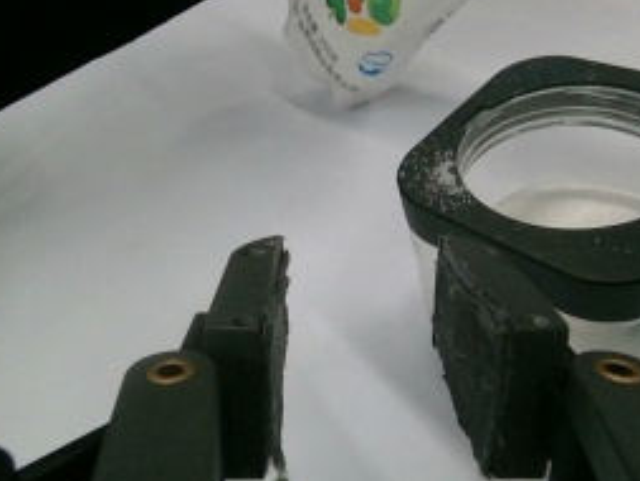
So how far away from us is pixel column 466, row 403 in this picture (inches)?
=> I'd say 3.4 inches.
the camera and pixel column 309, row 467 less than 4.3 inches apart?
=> no
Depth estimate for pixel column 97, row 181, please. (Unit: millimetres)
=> The camera is 341 millimetres from pixel column 97, row 181.
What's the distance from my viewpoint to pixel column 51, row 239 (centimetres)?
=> Roughly 31.1 centimetres from the viewpoint.
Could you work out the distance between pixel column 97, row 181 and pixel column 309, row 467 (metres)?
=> Roughly 0.236 metres.
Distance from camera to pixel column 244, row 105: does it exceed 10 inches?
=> yes
